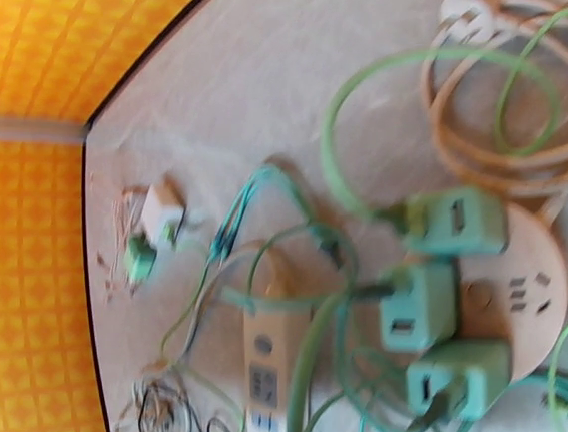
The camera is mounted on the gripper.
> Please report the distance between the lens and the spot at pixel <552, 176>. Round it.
Roughly 20 cm.
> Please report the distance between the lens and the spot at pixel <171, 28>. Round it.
Roughly 54 cm.
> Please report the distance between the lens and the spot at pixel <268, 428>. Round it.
Roughly 31 cm.
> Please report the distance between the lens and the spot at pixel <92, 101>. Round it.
Roughly 72 cm.
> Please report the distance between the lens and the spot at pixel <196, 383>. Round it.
Roughly 44 cm.
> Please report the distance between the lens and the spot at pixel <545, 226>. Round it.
Roughly 18 cm.
